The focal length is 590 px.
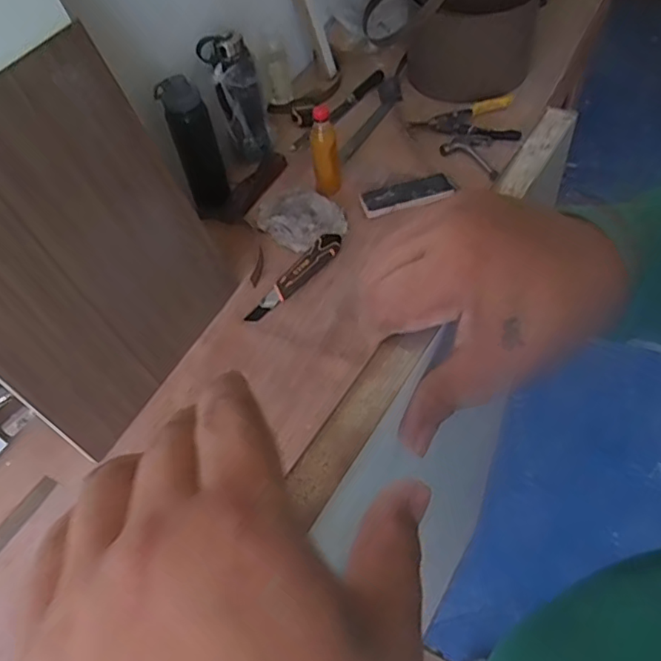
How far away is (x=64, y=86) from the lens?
0.750m

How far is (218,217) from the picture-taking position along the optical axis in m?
1.172

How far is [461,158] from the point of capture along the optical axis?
122.2cm

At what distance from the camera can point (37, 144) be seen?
2.400ft

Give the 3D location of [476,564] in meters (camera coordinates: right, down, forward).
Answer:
(0.335, 0.538, 1.348)

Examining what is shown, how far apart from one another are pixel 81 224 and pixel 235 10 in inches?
26.84

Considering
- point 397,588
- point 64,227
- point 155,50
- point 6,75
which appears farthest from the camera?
point 155,50

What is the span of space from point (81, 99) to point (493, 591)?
1.262m

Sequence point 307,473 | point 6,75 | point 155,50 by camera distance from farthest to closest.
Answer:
point 155,50
point 6,75
point 307,473

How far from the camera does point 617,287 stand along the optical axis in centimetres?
26.0

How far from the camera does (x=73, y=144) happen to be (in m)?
0.768

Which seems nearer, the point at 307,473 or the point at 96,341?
the point at 307,473

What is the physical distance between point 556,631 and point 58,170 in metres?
0.745

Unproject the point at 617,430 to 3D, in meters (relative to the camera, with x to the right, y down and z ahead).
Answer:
(0.695, 0.243, 1.417)

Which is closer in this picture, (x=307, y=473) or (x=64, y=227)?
(x=307, y=473)

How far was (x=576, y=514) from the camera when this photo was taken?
1391 millimetres

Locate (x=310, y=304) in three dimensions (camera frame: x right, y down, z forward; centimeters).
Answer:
(-3.5, -4.6, 103.3)

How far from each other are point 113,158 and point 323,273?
15.71 inches

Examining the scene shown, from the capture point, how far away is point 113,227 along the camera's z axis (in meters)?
0.837

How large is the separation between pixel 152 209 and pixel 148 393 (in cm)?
28.4

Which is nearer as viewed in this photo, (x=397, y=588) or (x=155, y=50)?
(x=397, y=588)

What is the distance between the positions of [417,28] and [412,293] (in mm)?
1316

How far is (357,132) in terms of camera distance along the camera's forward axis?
1.353m
